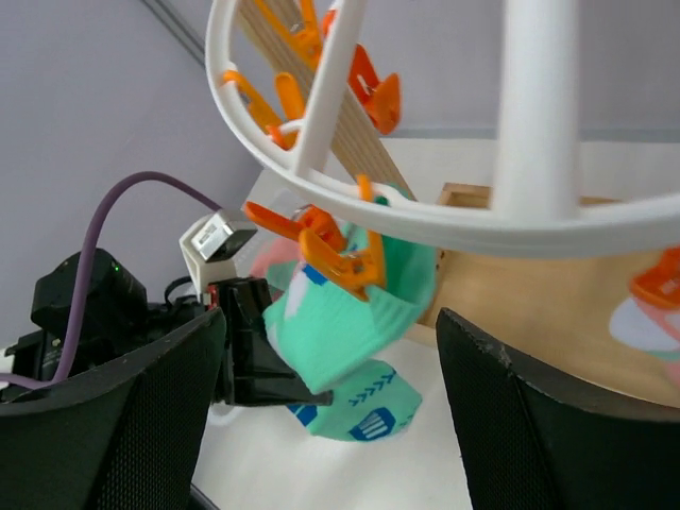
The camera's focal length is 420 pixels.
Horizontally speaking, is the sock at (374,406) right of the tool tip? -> Yes.
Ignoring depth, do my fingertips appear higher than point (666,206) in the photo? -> No.
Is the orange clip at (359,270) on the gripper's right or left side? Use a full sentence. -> With respect to the fingers, the orange clip at (359,270) is located on the right.
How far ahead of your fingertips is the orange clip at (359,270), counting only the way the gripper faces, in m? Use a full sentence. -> Ignoring sideways offset, the orange clip at (359,270) is ahead of the fingertips along the gripper's pointing direction by 0.052 meters.
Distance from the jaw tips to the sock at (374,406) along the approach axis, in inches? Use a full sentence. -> The sock at (374,406) lies ahead of the gripper tips, along the gripper axis, by 2.0 inches.
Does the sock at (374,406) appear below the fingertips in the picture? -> Yes.
